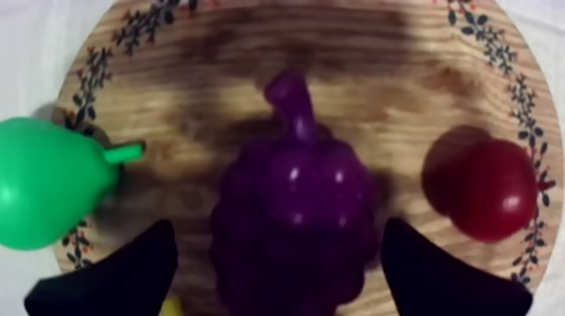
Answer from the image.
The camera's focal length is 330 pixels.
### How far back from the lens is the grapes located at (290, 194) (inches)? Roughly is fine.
4 inches

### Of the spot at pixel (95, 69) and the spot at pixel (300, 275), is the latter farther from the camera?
no

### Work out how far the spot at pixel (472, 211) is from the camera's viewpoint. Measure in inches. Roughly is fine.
5 inches

